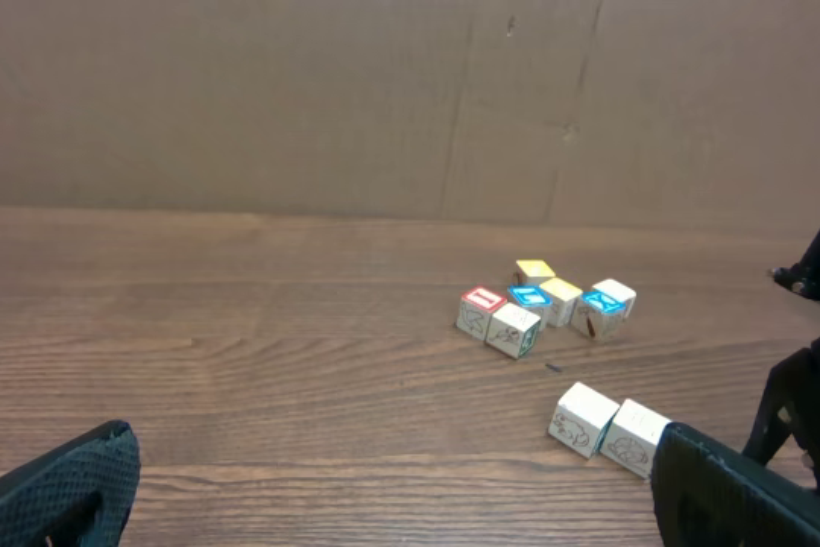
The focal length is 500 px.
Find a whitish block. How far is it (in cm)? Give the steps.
Pixel: (586, 409)
Endpoints: (568, 444), (595, 391)
Size in the image = sqrt((595 - 568)**2 + (444 - 391)**2) = 59 px
True size ~ 3.9 cm
Distance = focal length * true size / size in the image = 500 * 3.9 / 59 = 33.1 cm
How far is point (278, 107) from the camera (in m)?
0.557
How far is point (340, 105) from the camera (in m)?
0.562
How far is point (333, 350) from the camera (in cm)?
39.0
